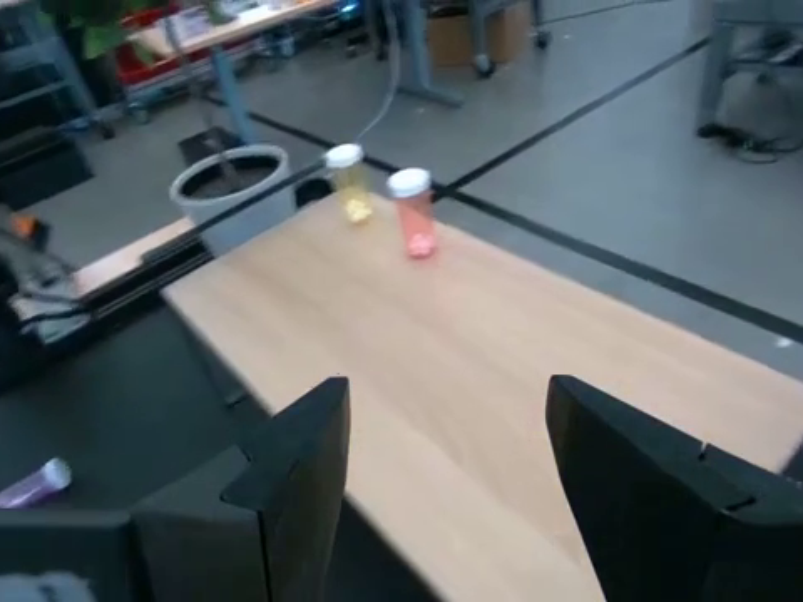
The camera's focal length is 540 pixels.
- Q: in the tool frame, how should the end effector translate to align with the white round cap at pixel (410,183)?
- Left: 1mm, then up: 3mm.
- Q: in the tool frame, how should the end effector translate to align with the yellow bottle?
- Left: 52mm, then up: 15mm.
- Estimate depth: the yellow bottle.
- 423mm.
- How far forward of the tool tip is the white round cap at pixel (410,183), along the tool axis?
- 279mm.
